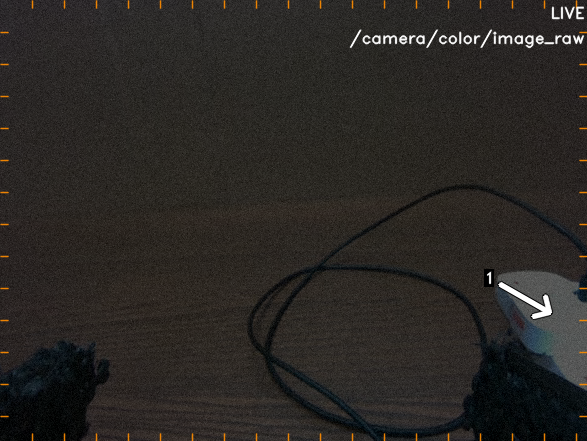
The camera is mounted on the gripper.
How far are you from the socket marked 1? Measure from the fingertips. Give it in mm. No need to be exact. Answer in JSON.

{"value_mm": 265}

